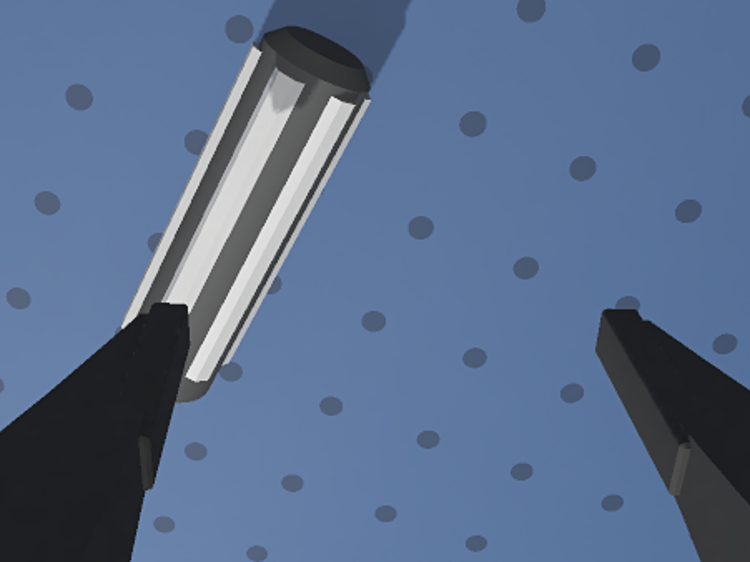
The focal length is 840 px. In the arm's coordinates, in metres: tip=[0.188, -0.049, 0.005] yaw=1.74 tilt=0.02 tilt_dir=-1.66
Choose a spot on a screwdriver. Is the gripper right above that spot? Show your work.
Screwdriver: pixel (253, 192)
Spot straight below the gripper: (379, 197)
Offset right in the image ≈ -0.025 m
Offset up in the image ≈ 0.010 m
Image right, in the arm's axes = (cos(yaw), sin(yaw)) = (cos(1.74), sin(1.74)) = (-0.168, 0.986)
Image up, in the arm's axes = (-sin(yaw), cos(yaw)) = (-0.986, -0.168)
Move = offset right × image right + offset up × image up = -0.025 × (-0.168, 0.986) + 0.010 × (-0.986, -0.168) = (-0.006, -0.026) m
Goal = tip + move = (0.188, -0.049) + (-0.006, -0.026) = (0.182, -0.075) m
Distance to move = √((-0.006)² + (-0.026)²) = 0.027 m
Lined up (within 0.02 m)? 0.027 ≥ 0.02, so no
